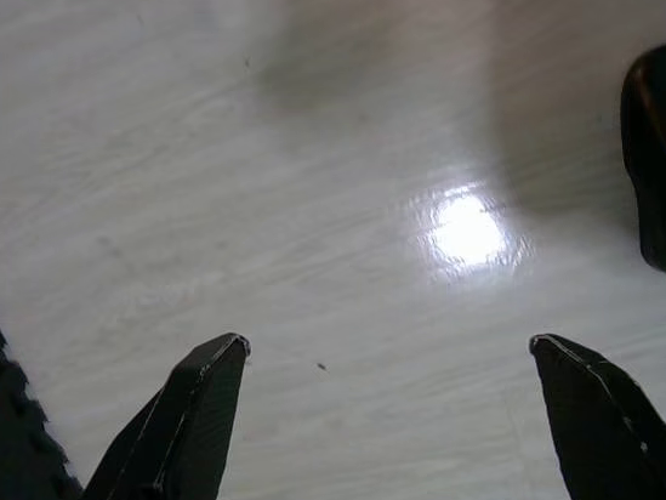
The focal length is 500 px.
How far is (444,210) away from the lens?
1.618ft

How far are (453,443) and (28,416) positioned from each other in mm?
514

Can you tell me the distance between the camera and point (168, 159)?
0.523m

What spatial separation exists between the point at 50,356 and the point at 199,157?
31.3 centimetres

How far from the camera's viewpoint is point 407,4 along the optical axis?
0.447 meters

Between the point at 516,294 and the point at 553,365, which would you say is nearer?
the point at 553,365

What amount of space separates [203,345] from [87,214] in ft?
1.686

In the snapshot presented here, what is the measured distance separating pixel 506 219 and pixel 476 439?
25.3 centimetres

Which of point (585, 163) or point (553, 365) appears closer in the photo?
point (553, 365)

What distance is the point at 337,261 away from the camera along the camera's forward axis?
20.52 inches

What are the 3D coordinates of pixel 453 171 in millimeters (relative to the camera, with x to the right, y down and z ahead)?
(117, -76, 482)

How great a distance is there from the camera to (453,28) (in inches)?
17.55

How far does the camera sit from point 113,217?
1.805 ft

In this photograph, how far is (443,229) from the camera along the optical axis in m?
0.499

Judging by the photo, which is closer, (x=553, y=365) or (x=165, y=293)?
(x=553, y=365)

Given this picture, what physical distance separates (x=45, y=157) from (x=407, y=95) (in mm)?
389

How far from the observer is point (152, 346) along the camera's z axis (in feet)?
1.904

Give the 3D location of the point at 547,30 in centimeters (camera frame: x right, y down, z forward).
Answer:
(18.9, -19.3, 43.2)

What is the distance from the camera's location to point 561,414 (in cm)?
9.7

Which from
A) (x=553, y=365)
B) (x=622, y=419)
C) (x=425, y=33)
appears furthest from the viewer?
(x=425, y=33)

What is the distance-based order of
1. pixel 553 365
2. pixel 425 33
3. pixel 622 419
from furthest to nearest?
pixel 425 33 > pixel 553 365 > pixel 622 419

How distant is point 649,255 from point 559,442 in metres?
0.441

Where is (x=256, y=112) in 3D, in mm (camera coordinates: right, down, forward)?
(-76, -136, 499)
